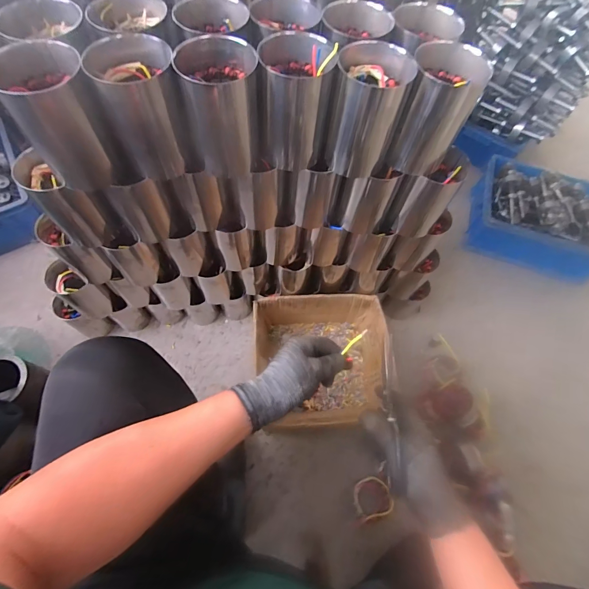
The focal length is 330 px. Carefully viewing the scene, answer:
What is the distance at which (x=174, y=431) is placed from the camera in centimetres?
34.1

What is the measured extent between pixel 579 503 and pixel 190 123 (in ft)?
3.676

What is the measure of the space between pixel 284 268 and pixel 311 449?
1.437 feet

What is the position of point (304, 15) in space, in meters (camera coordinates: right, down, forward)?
(0.013, -0.361, 0.433)

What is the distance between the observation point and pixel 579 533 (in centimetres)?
75.8

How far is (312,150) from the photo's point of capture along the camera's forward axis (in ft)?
1.530

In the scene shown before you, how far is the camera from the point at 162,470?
12.66 inches

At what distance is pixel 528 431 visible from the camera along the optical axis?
2.864 feet

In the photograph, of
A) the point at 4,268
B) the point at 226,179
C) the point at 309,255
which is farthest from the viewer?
the point at 4,268

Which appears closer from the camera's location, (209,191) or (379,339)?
(209,191)

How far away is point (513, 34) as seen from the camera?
2.954 ft

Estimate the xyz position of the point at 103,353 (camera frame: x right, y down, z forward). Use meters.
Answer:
(-0.239, 0.074, 0.416)

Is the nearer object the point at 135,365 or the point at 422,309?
the point at 135,365

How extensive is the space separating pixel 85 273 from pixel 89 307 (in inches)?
4.00

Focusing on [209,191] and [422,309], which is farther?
[422,309]

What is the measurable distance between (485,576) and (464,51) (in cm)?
57.4

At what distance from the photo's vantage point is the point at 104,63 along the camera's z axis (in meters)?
0.369

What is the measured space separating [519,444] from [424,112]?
0.876m

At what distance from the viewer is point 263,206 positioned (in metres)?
0.560

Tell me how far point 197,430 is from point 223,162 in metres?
0.344

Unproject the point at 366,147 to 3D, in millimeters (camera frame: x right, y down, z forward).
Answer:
(97, -198, 449)

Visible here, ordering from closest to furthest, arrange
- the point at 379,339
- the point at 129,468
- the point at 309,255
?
the point at 129,468 → the point at 309,255 → the point at 379,339

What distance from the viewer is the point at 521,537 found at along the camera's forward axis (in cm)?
72.5
